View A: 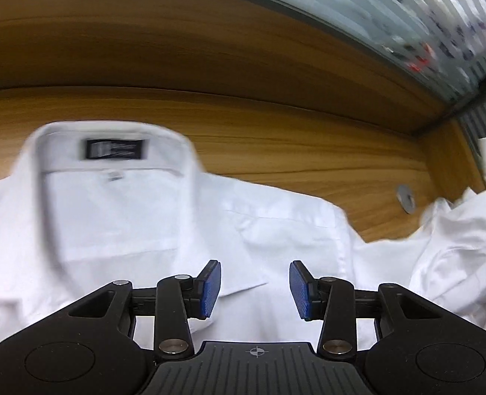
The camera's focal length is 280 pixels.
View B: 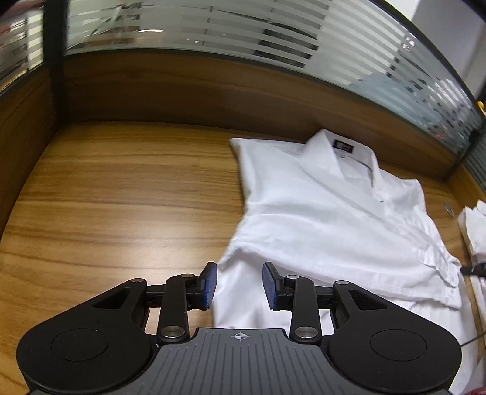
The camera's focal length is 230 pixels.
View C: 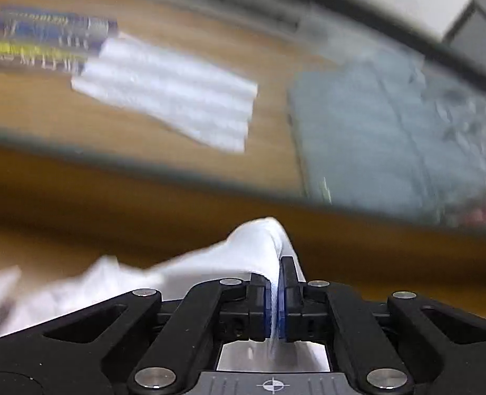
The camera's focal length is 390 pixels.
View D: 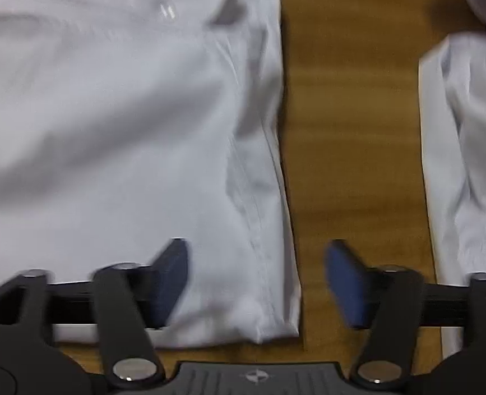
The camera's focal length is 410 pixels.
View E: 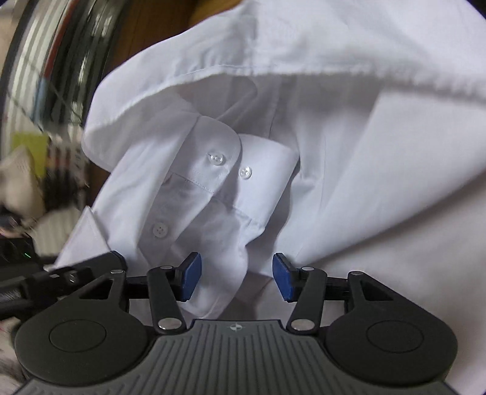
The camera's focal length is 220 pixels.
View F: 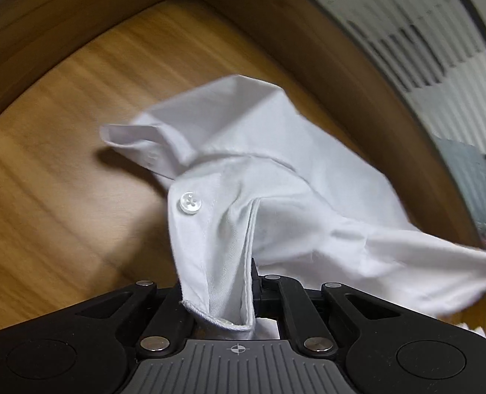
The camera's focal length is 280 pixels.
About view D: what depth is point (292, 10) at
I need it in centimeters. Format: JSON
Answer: {"answer_cm": 29.1}
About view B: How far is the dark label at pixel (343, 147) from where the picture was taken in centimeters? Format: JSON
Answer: {"answer_cm": 48.2}
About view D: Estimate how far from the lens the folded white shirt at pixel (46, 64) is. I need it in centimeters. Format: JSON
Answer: {"answer_cm": 24.7}
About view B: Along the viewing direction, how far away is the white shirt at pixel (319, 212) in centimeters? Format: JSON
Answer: {"answer_cm": 30.6}
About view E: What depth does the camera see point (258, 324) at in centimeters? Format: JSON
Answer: {"answer_cm": 6.3}
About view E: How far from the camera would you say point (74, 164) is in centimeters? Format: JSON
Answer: {"answer_cm": 41.6}
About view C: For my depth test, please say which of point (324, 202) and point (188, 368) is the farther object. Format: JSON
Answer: {"answer": "point (324, 202)"}
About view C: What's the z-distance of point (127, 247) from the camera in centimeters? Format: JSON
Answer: {"answer_cm": 47.0}
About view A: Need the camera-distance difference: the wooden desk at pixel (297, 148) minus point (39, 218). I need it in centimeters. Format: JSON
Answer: {"answer_cm": 19.2}
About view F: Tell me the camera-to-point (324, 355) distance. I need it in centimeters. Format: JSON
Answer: {"answer_cm": 6.2}
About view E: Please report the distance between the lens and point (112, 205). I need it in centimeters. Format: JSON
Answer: {"answer_cm": 16.1}
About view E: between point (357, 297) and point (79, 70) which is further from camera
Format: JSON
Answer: {"answer": "point (79, 70)"}
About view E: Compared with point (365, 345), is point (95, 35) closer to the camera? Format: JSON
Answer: {"answer": false}
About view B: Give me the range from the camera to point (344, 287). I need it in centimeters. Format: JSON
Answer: {"answer_cm": 9.7}
